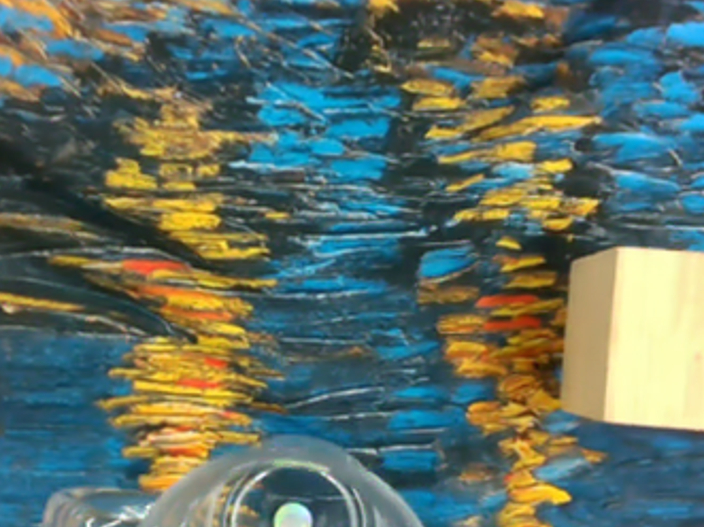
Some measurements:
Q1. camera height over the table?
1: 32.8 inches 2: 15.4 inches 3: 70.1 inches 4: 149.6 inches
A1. 2: 15.4 inches

